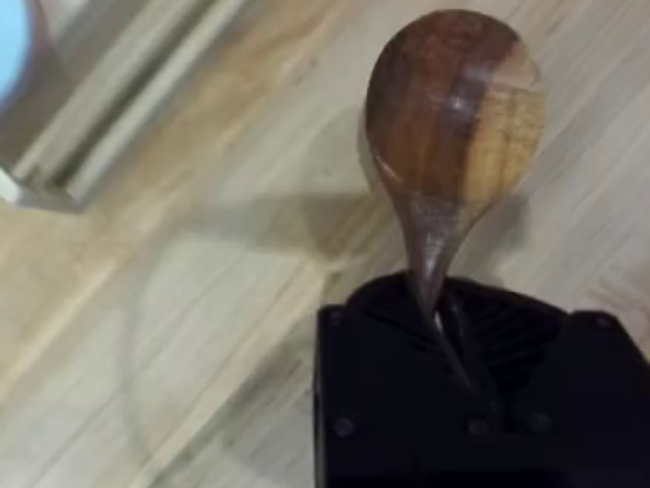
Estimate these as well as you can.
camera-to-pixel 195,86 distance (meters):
0.285
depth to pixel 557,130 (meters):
0.268
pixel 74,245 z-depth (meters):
0.289
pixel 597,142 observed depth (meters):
0.266
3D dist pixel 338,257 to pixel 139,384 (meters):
0.126
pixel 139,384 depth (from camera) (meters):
0.283
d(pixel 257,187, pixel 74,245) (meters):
0.106
